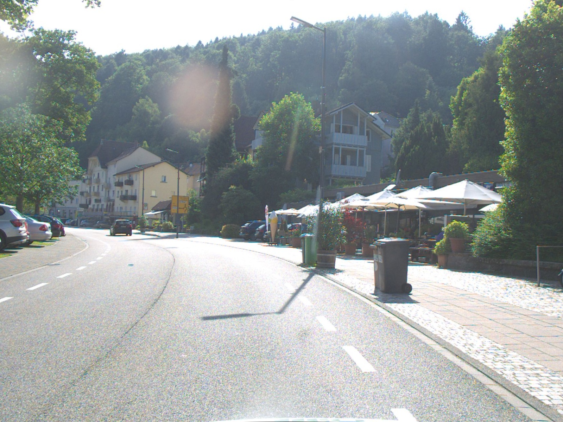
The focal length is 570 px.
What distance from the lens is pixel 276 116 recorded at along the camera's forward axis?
5700 centimetres

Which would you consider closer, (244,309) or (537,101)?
(244,309)

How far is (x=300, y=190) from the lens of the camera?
5216 centimetres

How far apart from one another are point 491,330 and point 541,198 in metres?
8.97

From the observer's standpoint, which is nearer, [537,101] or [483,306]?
[483,306]

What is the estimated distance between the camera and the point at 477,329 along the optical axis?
7.64 m

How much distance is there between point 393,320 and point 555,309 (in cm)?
305

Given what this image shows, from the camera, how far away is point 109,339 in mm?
6909

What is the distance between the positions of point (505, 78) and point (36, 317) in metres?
13.5

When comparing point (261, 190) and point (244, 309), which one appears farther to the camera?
point (261, 190)

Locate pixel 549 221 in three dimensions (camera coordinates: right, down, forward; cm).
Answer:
(731, 28, 1542)

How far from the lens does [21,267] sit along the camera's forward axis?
15.5 metres

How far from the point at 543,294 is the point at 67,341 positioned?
887 centimetres

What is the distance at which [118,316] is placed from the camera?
8441 mm

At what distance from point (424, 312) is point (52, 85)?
50265 millimetres

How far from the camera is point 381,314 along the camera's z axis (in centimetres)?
880

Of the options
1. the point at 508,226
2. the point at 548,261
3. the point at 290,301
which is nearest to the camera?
the point at 290,301

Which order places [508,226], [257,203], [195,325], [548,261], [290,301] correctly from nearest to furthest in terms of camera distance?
[195,325] < [290,301] < [548,261] < [508,226] < [257,203]

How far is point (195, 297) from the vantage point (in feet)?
34.6

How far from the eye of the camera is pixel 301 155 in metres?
55.1

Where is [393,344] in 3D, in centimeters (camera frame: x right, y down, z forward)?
(135, 153, 682)

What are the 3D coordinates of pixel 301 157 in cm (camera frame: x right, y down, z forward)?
(195, -508, 5671)

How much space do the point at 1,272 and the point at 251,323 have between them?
8.67m
